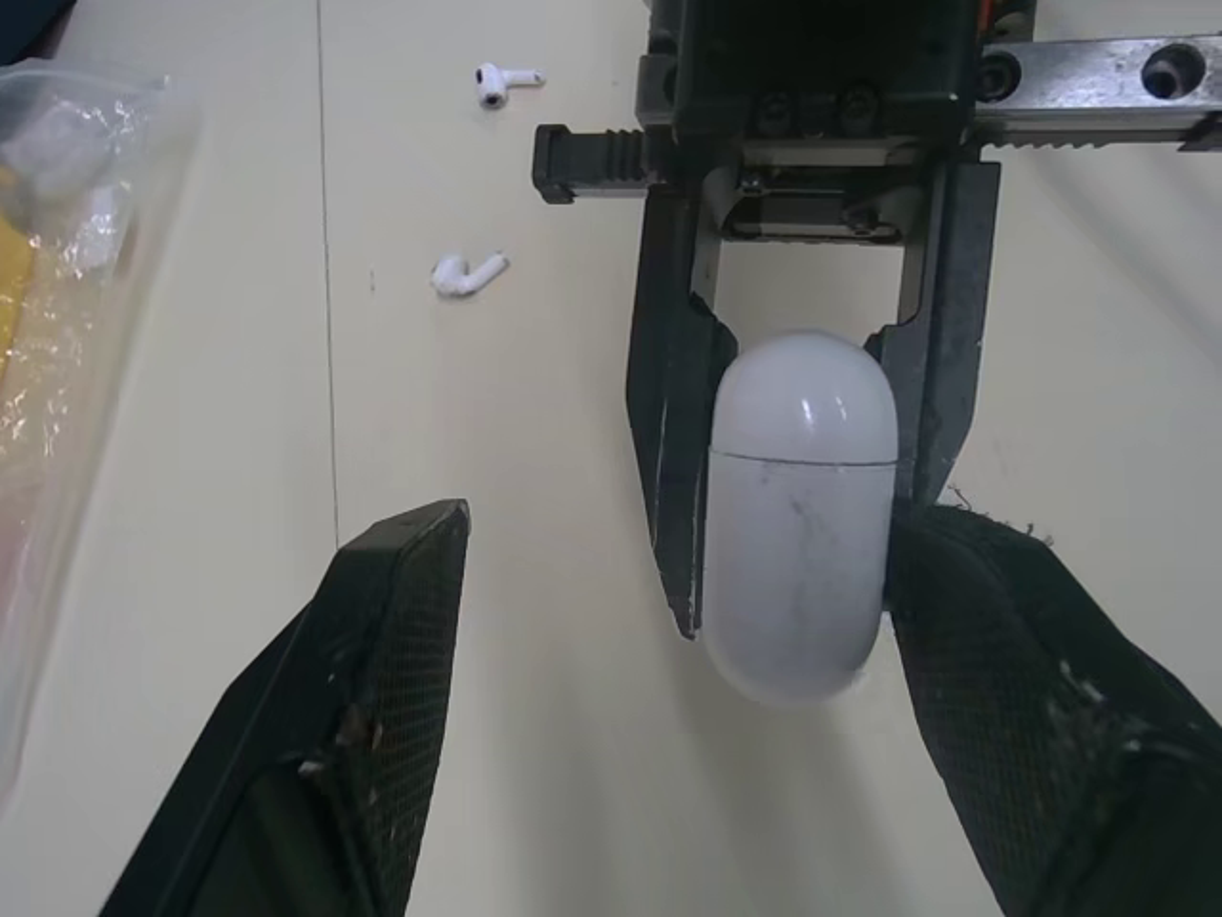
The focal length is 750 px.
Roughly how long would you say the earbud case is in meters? 0.045m
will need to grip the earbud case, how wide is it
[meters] 0.022m
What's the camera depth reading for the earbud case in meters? 0.087m
